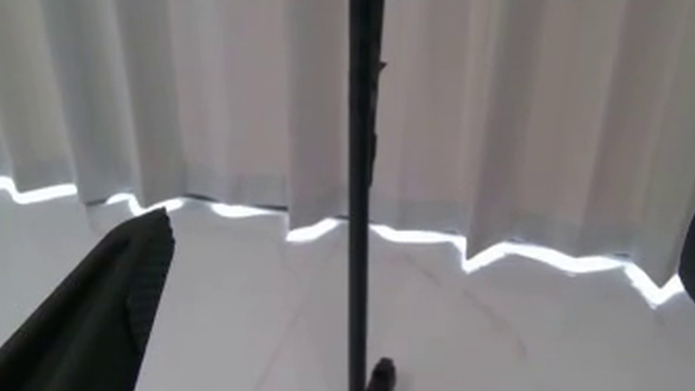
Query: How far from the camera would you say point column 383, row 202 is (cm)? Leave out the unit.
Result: 153.6
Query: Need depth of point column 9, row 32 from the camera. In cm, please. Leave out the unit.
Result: 154.9
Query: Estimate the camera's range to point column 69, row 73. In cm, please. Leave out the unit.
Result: 154.1
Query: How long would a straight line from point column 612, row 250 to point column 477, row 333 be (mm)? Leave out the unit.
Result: 409
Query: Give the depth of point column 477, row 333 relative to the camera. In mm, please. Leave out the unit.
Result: 1257
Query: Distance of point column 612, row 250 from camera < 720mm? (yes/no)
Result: no
